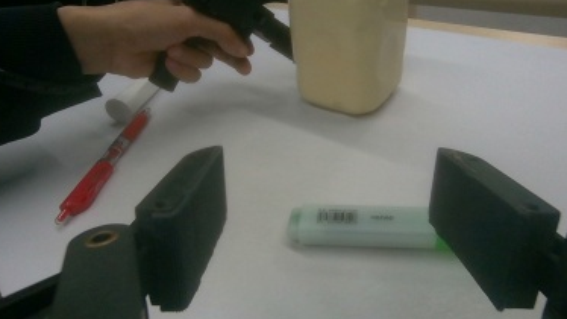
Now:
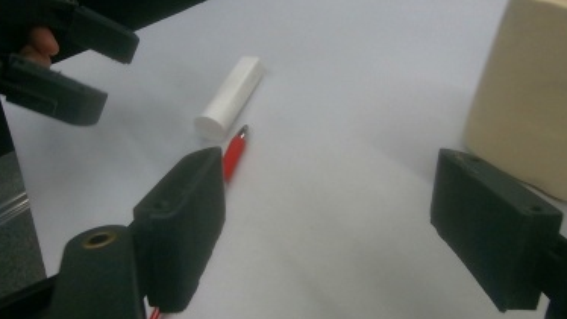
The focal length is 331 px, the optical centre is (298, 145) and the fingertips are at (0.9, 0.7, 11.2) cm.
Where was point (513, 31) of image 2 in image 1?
[293, 6]
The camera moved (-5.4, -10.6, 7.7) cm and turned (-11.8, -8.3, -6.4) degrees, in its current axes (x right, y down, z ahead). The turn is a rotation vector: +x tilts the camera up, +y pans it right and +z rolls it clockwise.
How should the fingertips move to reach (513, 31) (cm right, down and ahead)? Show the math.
Match in image 1: (293, 6)
Lens distortion: small
Without the rotation = (293, 6) rotated by (11.8, 8.3, 6.4) degrees = (365, -82)
Shift in x = 365 − 513 = -148 px
Pixels from centre = 365 − 298 = 67 px
Depth = (focal length × move right − pixels from centre × move ahead) ÷ shift = (331 × (-5.4) − 67 × 7.7) ÷ (-148) = (-1787.4 − 515.9) ÷ (-148) = -2303.3 ÷ (-148) = 15.6 cm
Right of the camera ≈ 10.3 cm
Down from the camera ≈ -5.5 cm
Offset = (right, down, depth) − fingertips = (10.3, -5.5, 15.6) − (0.9, 0.7, 11.2) = (9.4, -6.2, 4.4) cm
Between the fingers? no
